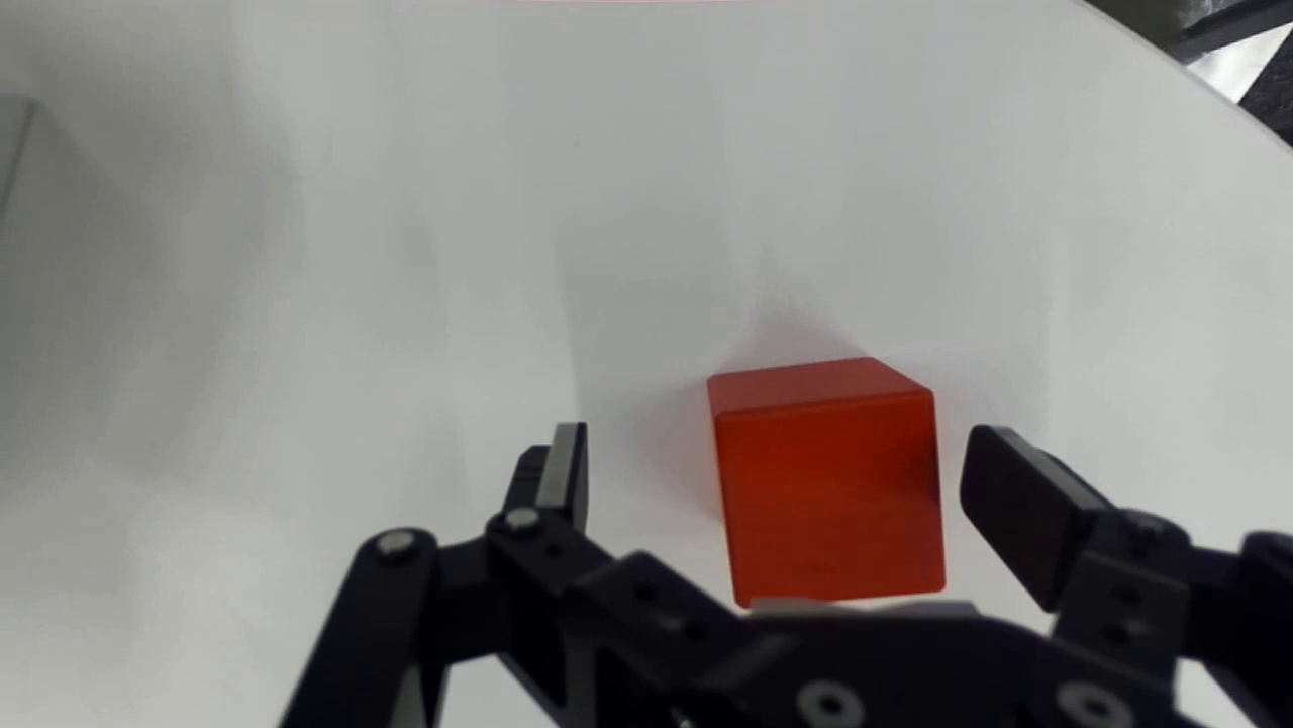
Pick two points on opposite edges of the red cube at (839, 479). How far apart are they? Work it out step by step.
Actual size ~ 5.0 cm
Edge pixels: (719, 490), (939, 471)
Size in pixels = sqrt((939 - 719)**2 + (490 - 471)**2) = 221 px
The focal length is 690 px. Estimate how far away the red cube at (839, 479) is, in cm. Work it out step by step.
Distance from the camera = focal length * actual size / size in pixels = 690 * 5.0 / 221 = 15.6 cm
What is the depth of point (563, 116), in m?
0.197
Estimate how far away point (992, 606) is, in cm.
21.4
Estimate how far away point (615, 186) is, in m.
0.199
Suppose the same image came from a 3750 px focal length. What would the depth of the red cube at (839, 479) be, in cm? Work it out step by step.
Distance from the camera = focal length * actual size / size in pixels = 3750 * 5.0 / 221 = 84.8 cm
